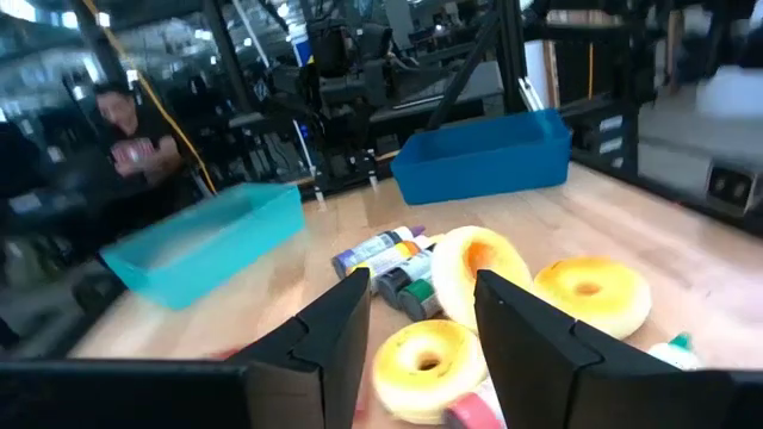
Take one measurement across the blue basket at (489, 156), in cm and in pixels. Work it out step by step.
Real span ~ 24.2 cm
Opposite edges: (393, 171), (568, 144)
Apparent span = sqrt((568 - 393)**2 + (171 - 144)**2) = 177 px
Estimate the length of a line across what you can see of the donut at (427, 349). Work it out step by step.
Real span ~ 8.0 cm
Opposite edges: (388, 408), (465, 328)
Apparent span = sqrt((465 - 388)**2 + (408 - 328)**2) = 111 px
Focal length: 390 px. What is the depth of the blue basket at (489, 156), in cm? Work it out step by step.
Depth = focal length * real span / apparent span = 390 * 24.2 / 177 = 53.3 cm
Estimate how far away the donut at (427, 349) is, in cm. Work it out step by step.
Depth = focal length * real span / apparent span = 390 * 8.0 / 111 = 28.1 cm
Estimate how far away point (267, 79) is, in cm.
80.0
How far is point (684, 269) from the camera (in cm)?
33.1
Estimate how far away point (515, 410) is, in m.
0.079
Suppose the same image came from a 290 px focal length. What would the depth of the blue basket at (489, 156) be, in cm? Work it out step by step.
Depth = focal length * real span / apparent span = 290 * 24.2 / 177 = 39.6 cm
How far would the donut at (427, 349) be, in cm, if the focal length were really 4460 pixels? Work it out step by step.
Depth = focal length * real span / apparent span = 4460 * 8.0 / 111 = 321.4 cm
